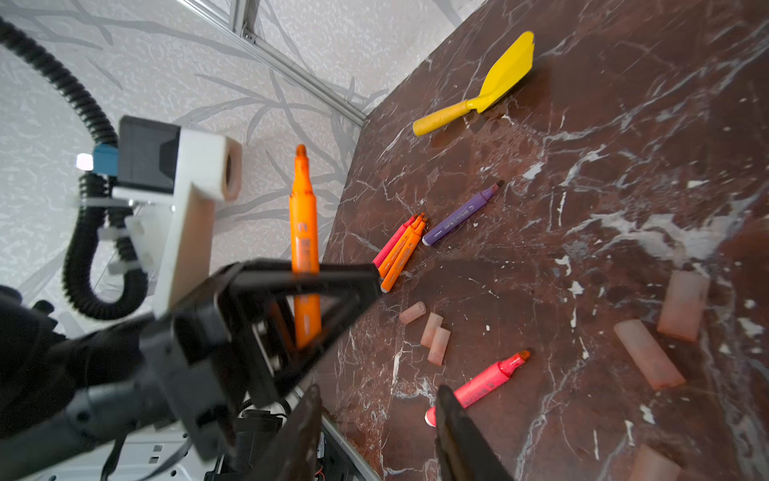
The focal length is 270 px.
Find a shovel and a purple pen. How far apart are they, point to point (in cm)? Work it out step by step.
Shovel: at (483, 91), depth: about 38.7 cm
Purple pen: at (462, 215), depth: about 33.4 cm
Offset across the image: about 17.8 cm
Depth offset = 38.7 - 33.4 = 5.3 cm
Distance = sqrt(offset across the image^2 + depth offset^2) = sqrt(17.8^2 + 5.3^2) = 18.6 cm
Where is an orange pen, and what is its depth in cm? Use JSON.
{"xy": [302, 217], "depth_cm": 15.1}
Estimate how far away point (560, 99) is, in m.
0.286
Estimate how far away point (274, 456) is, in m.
0.064
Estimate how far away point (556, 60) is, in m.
0.307
